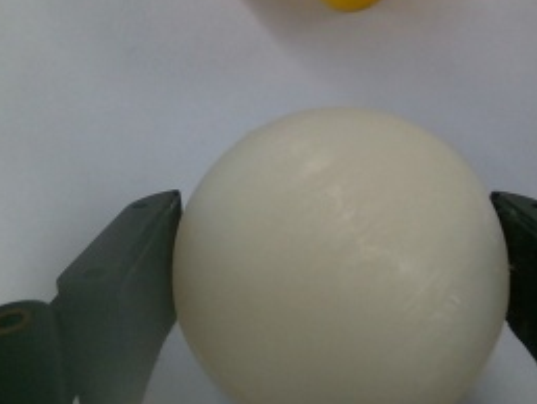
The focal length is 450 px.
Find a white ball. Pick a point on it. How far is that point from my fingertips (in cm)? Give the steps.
Where the fingertips would meet: at (330, 217), depth ≈ 11.2 cm
White ball: at (340, 263), depth ≈ 7.3 cm
Forward = object depth − fingertip depth = 7.3 − 11.2 = -3.9 cm
Right of the fingertips ≈ -0.1 cm
Down from the fingertips ≈ 0.5 cm
Straight-line distance = √(forward² + right² + down²) = √((-3.9)² + (-0.1)² + 0.5²) = 3.9 cm
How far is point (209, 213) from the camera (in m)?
0.08
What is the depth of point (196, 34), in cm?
17.7
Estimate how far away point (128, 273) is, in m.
0.07
